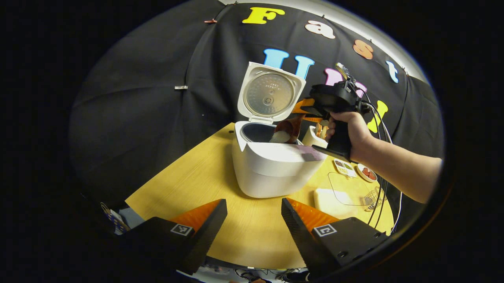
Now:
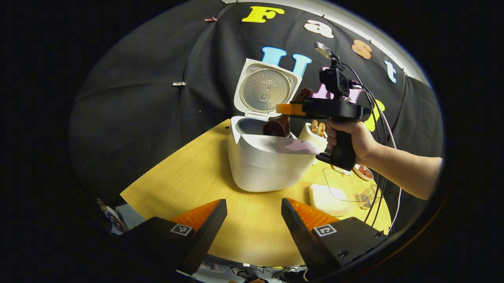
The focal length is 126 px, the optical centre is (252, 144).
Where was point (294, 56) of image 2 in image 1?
[297, 57]
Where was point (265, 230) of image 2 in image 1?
[271, 235]
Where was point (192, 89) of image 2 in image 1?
[194, 92]
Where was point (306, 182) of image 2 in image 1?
[311, 187]
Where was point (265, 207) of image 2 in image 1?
[270, 212]
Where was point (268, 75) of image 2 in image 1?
[272, 79]
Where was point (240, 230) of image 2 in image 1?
[245, 235]
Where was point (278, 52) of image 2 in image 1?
[280, 53]
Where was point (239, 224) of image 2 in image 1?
[245, 229]
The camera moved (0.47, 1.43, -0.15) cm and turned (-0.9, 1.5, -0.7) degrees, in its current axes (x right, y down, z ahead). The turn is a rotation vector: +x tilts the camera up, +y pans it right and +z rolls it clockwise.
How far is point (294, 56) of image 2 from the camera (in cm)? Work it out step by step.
Match in image 1: (297, 57)
Lens distortion: too large to triangulate
Depth ≈ 57.8 cm
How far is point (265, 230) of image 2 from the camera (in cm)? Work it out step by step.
Match in image 1: (271, 235)
Lens distortion: too large to triangulate
Depth ≈ 24.5 cm
